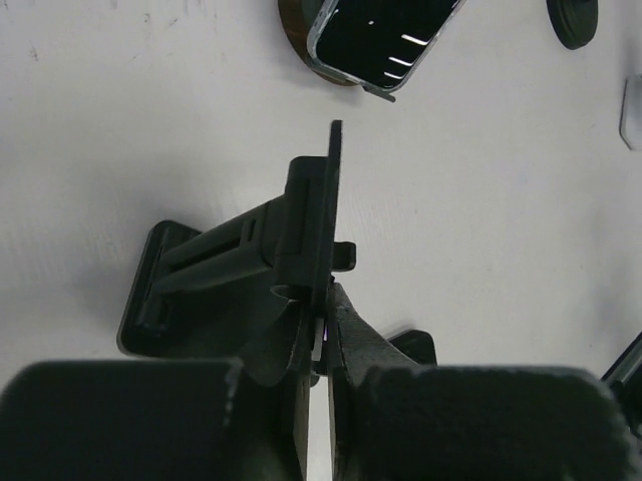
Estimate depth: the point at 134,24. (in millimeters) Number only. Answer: 204
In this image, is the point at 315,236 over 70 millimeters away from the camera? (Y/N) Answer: Y
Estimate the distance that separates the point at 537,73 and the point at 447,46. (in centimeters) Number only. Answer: 16.7
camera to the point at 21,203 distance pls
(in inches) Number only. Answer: 6.9
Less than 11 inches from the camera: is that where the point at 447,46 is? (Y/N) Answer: N
